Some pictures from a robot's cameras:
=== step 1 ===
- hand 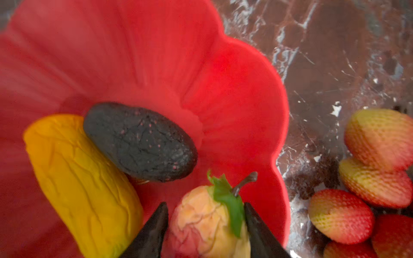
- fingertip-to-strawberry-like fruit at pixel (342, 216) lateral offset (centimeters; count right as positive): 10.0
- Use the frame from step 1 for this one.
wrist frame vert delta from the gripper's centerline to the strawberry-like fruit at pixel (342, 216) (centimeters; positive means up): -1.2
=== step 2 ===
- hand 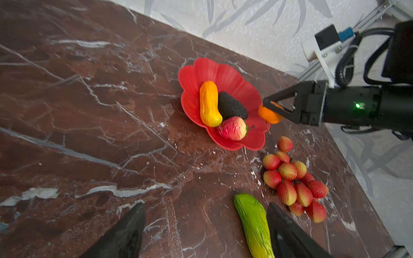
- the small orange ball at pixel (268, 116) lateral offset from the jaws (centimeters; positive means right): 13.3
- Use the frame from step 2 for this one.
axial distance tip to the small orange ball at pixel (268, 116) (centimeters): 21.5
